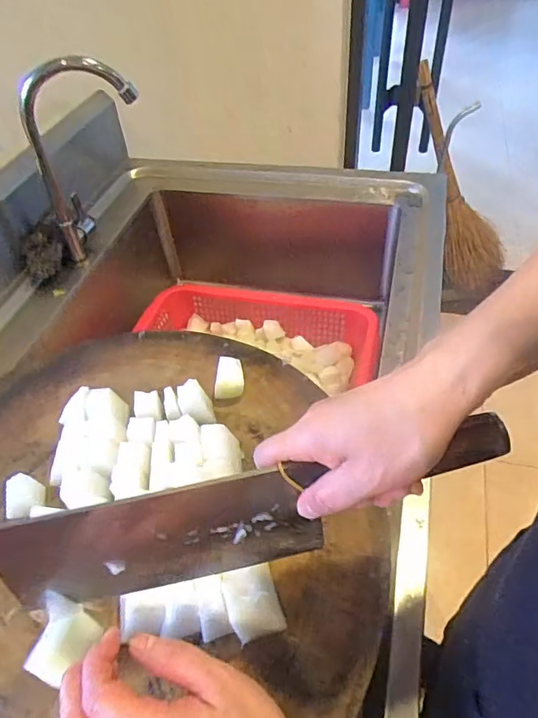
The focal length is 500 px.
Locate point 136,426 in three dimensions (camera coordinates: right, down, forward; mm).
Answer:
(-122, 62, 458)

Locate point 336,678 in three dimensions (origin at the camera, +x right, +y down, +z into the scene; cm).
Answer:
(4.6, 21.6, 33.7)

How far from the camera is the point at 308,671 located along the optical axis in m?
0.340

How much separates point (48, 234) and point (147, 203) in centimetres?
23.8

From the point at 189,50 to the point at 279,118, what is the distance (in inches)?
17.09

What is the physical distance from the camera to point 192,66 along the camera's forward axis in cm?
124.7

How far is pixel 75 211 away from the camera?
85.1 centimetres

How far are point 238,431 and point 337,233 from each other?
69.6 centimetres

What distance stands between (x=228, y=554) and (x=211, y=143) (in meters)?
1.536

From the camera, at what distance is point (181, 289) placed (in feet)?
3.231

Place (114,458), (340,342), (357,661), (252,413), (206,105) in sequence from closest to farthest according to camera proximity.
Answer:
(357,661) < (114,458) < (252,413) < (340,342) < (206,105)

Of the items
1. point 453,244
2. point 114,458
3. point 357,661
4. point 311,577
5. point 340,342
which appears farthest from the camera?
point 453,244

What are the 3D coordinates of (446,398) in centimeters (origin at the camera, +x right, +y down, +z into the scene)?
(9.2, 2.0, 25.8)

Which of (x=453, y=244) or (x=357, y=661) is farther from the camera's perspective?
(x=453, y=244)

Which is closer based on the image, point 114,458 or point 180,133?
point 114,458

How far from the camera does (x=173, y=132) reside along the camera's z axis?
151.5 centimetres

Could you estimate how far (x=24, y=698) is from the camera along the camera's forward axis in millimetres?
344

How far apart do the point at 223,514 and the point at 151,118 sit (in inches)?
55.71

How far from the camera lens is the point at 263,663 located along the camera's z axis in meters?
0.343

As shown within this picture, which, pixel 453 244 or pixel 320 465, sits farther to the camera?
pixel 453 244

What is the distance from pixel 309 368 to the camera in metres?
0.908

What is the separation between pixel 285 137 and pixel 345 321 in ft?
3.193

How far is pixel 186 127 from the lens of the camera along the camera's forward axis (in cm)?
150.8
